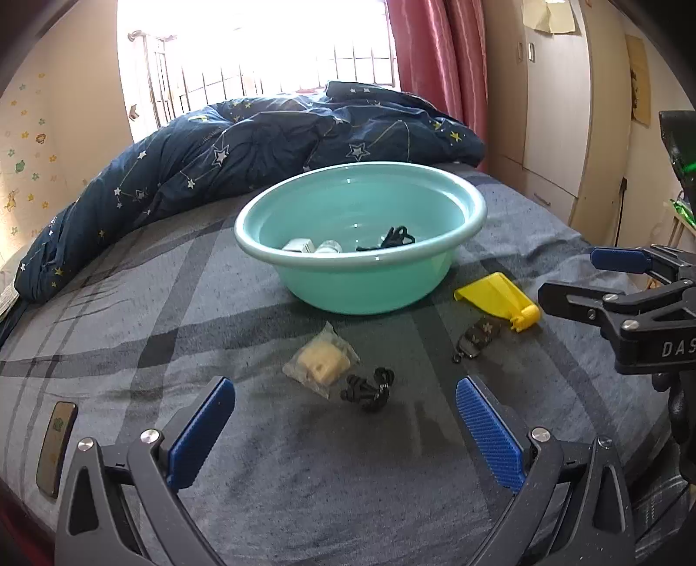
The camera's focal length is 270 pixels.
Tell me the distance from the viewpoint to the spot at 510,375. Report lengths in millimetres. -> Somewhere near 188 millimetres.
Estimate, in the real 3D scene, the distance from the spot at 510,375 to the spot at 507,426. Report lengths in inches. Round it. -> Somewhere around 6 inches.
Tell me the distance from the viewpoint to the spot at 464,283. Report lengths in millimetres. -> It's 278 millimetres away.
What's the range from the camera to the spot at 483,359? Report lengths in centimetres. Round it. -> Looks like 21 centimetres.
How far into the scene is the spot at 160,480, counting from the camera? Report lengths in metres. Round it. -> Somewhere near 0.05 metres.
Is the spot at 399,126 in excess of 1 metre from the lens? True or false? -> False
